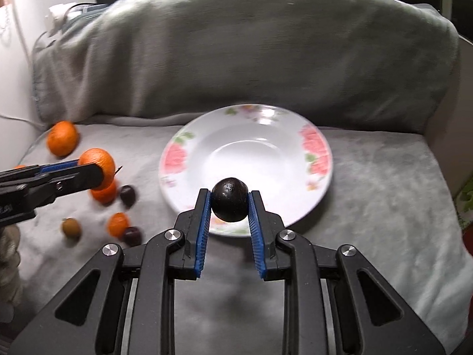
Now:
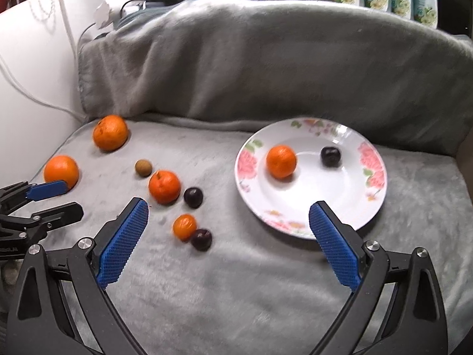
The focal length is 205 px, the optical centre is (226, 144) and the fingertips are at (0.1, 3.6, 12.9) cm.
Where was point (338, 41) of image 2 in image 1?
[267, 19]
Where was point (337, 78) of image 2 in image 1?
[271, 59]
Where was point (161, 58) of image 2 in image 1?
[98, 60]
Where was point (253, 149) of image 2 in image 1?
[183, 142]
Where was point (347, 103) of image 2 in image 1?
[288, 84]
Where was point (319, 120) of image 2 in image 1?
[256, 105]
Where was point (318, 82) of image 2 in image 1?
[251, 65]
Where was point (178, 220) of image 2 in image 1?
[113, 219]
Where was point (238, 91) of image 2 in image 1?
[171, 84]
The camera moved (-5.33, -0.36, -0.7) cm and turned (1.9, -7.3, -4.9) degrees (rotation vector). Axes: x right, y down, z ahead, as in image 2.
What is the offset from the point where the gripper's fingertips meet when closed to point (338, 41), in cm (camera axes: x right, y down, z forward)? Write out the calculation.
Same point in image 1: (267, 19)
Lens distortion: too large to triangulate
Depth ≈ 19.9 cm
Right of the camera ≈ 13.5 cm
Down from the camera ≈ -12.5 cm
From the fingertips = (right, down, depth) − fingertips = (13.5, -12.5, 19.9) − (0.1, 3.6, 12.9) = (13.4, -16.1, 7.0) cm
Between the fingers? no
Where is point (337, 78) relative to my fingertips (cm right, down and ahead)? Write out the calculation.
Same point in image 1: (271, 59)
Lens distortion: too large to triangulate
Depth ≈ 22.8 cm
Right of the camera ≈ 14.4 cm
Down from the camera ≈ -8.5 cm
From the fingertips = (right, down, depth) − fingertips = (14.4, -8.5, 22.8) − (0.1, 3.6, 12.9) = (14.3, -12.1, 9.9) cm
Between the fingers? no
